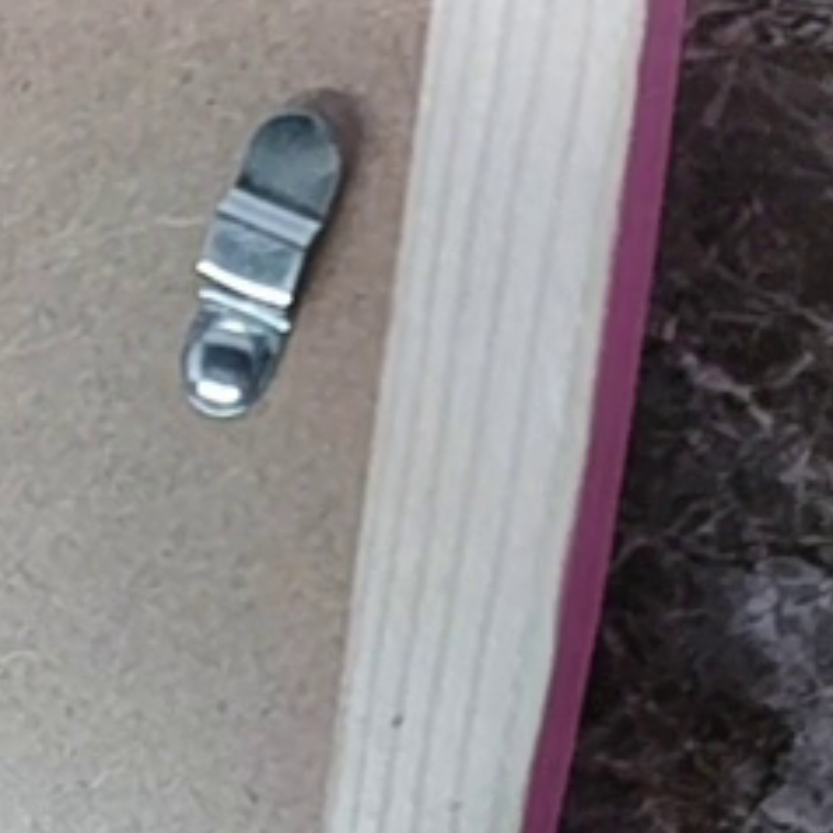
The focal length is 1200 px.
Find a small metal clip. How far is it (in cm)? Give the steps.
Position in the image: (267, 222)
Endpoints: (205, 410), (312, 98)
Span in the image = √((312 − 205)² + (410 − 98)²) = 330 px
Real span ≈ 2.6 cm
Depth = focal length × real span / span in the image = 1200 × 2.6 / 330 = 9.5 cm
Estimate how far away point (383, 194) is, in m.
0.09
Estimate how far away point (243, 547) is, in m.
0.10
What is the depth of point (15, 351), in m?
0.10
